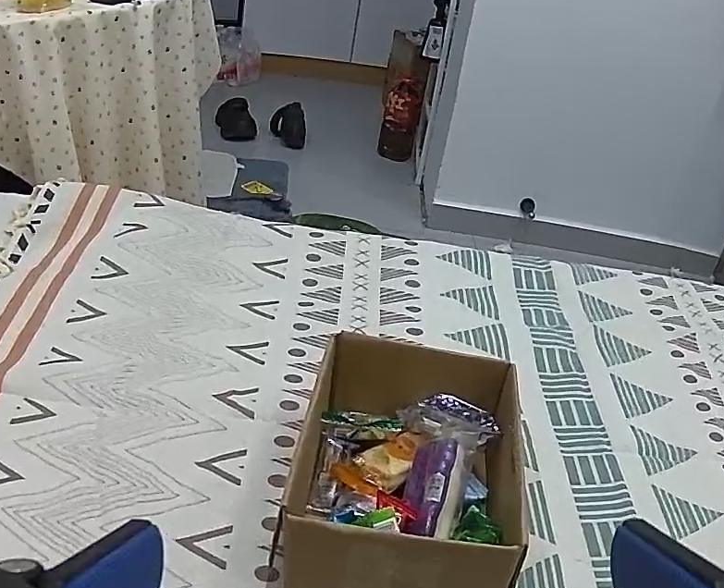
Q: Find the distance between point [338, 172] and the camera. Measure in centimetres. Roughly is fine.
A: around 208 centimeters
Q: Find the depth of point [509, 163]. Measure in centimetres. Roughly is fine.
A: around 178 centimeters
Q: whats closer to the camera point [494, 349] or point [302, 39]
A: point [494, 349]
